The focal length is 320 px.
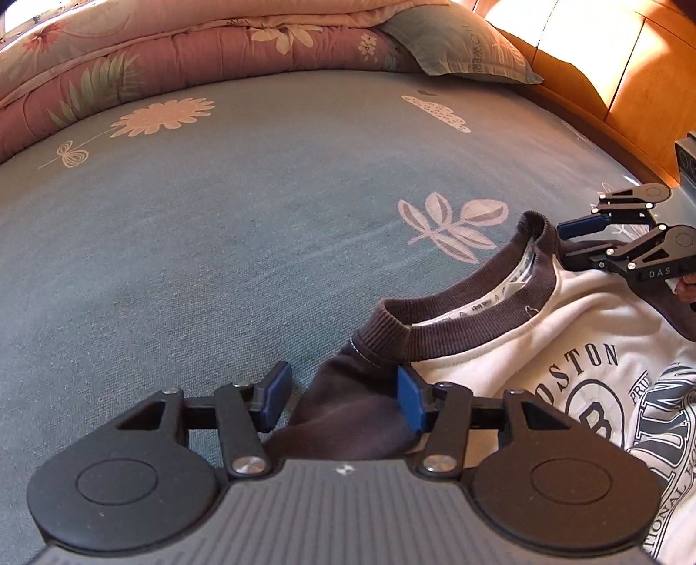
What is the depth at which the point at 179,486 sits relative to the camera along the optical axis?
49 millimetres

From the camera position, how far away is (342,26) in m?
0.501

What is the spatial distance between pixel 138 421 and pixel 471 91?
75.9 cm

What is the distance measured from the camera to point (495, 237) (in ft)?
0.784

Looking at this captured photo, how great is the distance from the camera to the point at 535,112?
58.9 cm

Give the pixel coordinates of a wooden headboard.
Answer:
(631, 78)

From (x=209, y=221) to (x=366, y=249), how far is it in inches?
4.38

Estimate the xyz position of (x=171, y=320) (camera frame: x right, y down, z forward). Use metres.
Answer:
(-0.094, 0.015, 0.158)

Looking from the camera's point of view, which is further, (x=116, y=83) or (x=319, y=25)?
(x=319, y=25)

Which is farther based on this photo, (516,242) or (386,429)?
(516,242)

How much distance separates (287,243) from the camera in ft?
0.673

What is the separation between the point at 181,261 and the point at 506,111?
64.0 centimetres

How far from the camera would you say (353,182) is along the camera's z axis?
25.9 centimetres

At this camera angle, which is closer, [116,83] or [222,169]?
[222,169]

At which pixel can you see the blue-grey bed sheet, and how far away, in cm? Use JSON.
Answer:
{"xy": [218, 261], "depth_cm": 18.8}

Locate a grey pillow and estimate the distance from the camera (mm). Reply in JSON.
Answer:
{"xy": [461, 48], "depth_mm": 497}

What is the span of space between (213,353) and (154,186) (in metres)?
0.173

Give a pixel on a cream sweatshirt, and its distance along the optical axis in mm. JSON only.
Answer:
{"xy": [544, 343], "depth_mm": 165}

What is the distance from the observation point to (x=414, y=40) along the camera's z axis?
0.516 metres

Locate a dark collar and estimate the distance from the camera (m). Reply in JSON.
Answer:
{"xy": [479, 322], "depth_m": 0.159}

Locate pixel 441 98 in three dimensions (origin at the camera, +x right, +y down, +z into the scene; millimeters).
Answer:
(170, -344, 479)

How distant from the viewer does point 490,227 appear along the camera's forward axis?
24.5cm
